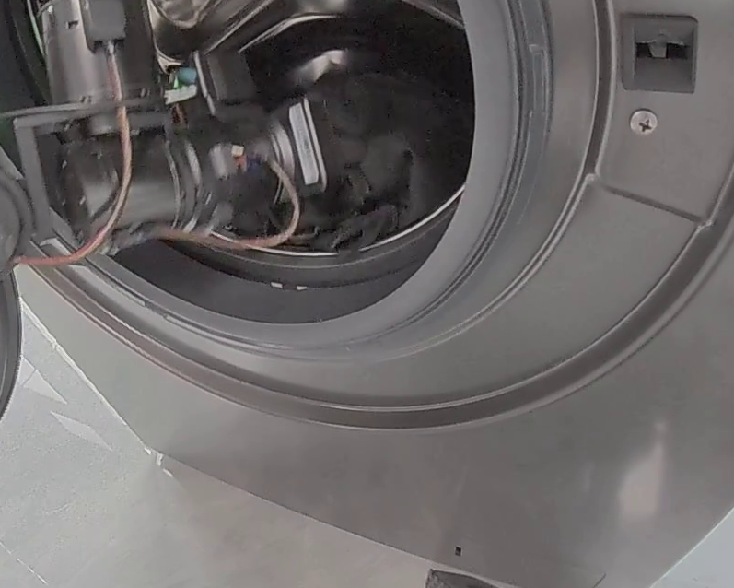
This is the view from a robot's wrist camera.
[request] Please compute the straight-line distance between the spot at (522, 316) and the spot at (623, 234). (in cm) Say it as you would aloud.
[reply] six centimetres
[request] Check if the spot at (488, 358) is closer to camera than the spot at (623, 234).
[reply] no
[request] Estimate the camera's range to the spot at (522, 316). (in cm) Say it as you would aloud.
[reply] twenty-two centimetres
